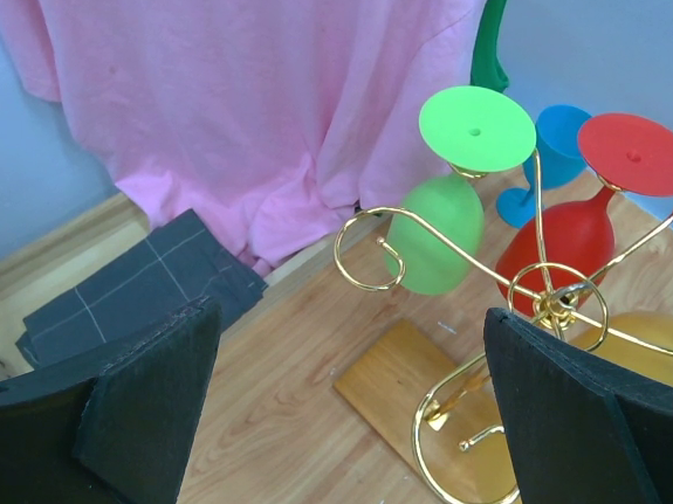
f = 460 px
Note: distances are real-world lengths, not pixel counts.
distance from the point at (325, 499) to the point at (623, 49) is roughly 27.8 inches
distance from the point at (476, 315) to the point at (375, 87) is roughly 13.1 inches
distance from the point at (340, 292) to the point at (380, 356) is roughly 4.1 inches
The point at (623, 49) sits 24.7 inches from the camera.
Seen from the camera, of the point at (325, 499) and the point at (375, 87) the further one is the point at (325, 499).
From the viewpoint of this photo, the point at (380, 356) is 21.3 inches away.
